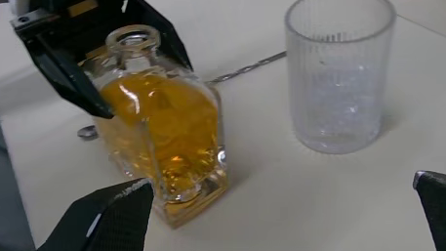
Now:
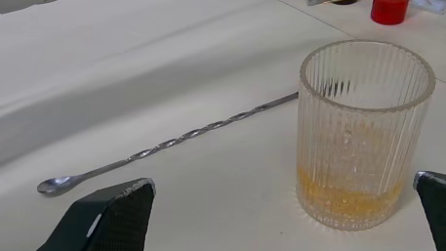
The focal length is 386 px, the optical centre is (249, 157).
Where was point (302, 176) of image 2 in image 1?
[294, 110]
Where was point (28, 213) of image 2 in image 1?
[71, 152]
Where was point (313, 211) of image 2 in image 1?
[305, 140]
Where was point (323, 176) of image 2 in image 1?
[309, 106]
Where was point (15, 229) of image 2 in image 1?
[62, 164]
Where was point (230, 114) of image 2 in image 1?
[236, 67]
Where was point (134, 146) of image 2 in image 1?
hidden
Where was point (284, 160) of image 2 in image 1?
[283, 103]
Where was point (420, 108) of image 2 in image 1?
[381, 40]
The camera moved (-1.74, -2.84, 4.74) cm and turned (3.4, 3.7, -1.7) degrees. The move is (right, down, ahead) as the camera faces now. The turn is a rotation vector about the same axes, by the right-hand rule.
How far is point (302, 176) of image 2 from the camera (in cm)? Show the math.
In image 1: (294, 110)
Lens distortion: small
Corrected for the turn = (294, 110) rotated by (-3.4, -3.7, 1.7) degrees = (270, 134)
Shift in y = 134 - 176 = -42 px
Pixels from centre = 134 - 157 = -23 px
Depth = (focal length * move down - pixels from centre * move ahead) / shift = (386 * (-2.84) - (-23) * 4.74) / (-42) = (-1096.24 - (-109.02)) / (-42) = -987.22 / (-42) = 23.5 cm
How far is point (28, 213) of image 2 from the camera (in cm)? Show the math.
In image 1: (71, 152)
Lens distortion: small
Corrected for the turn = (71, 152) rotated by (-3.4, -3.7, 1.7) degrees = (40, 169)
Shift in y = 169 - 213 = -44 px
Pixels from centre = 169 - 157 = 12 px
Depth = (focal length * move down - pixels from centre * move ahead) / shift = (386 * (-2.84) - 12 * 4.74) / (-44) = (-1096.24 - 56.88) / (-44) = -1153.12 / (-44) = 26.2 cm
